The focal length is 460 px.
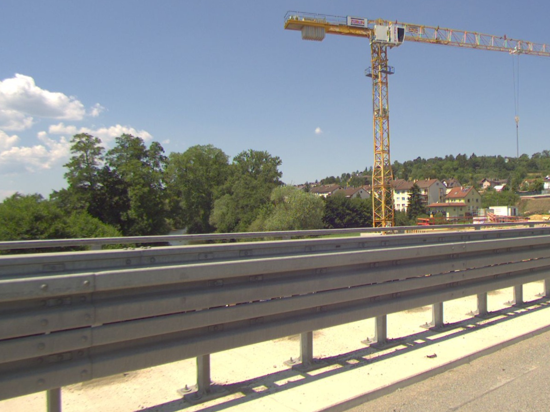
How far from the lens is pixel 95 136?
69.4 metres

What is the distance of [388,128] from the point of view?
60696 mm

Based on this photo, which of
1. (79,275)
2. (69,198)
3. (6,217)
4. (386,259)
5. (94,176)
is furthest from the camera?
(94,176)

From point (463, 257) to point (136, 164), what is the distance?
67168mm

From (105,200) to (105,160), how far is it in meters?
7.33

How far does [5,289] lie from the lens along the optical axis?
96.9 feet

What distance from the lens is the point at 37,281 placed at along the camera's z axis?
30.5 m

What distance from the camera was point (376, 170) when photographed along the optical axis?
61.4m

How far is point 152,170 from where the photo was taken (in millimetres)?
70182

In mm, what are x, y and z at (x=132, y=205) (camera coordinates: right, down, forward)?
(-19723, -58, 67541)

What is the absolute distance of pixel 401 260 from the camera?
15.0 ft

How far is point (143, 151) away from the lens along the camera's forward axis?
231 ft

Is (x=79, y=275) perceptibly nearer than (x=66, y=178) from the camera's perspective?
Yes

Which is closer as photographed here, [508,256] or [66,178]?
[508,256]

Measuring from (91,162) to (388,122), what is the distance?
42.9 metres

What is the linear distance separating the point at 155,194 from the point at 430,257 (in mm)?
66128

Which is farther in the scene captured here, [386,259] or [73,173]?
[73,173]

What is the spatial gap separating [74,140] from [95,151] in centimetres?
298

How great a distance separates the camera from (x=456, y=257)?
5064 mm

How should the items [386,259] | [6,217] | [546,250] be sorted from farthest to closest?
[6,217] > [546,250] > [386,259]

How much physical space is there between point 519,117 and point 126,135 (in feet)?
196

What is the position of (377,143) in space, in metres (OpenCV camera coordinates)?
(13.90, -8.21, 61.01)

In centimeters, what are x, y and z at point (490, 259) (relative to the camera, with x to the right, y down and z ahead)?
(267, 64, 542)
